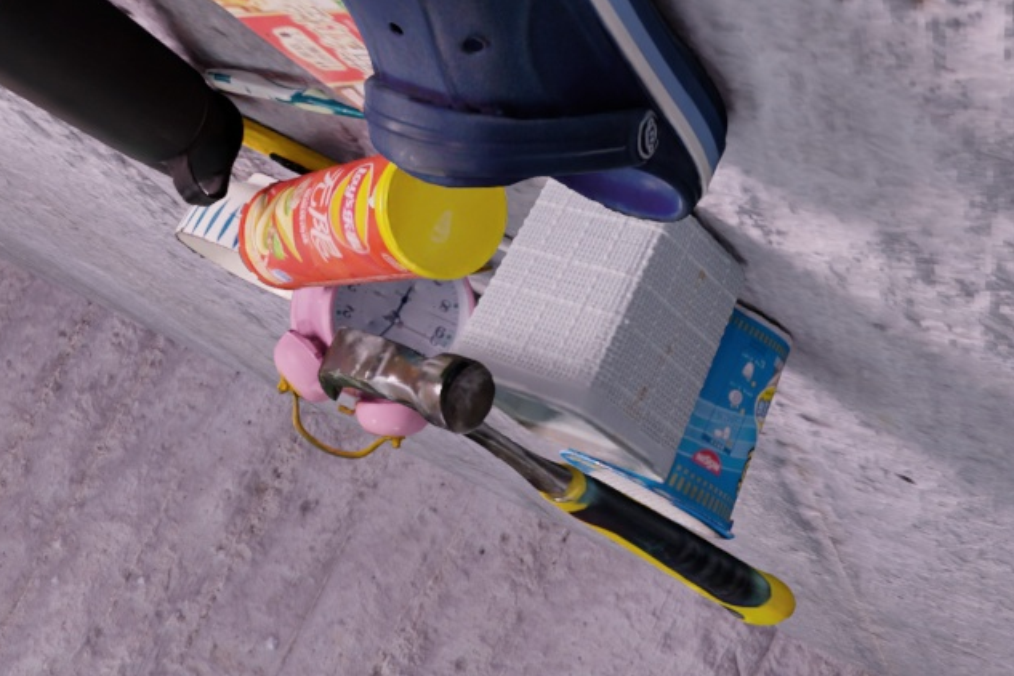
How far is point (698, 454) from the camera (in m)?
0.731
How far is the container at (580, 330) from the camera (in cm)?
68.7
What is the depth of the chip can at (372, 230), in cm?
81.4
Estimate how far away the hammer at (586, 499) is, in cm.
70.6
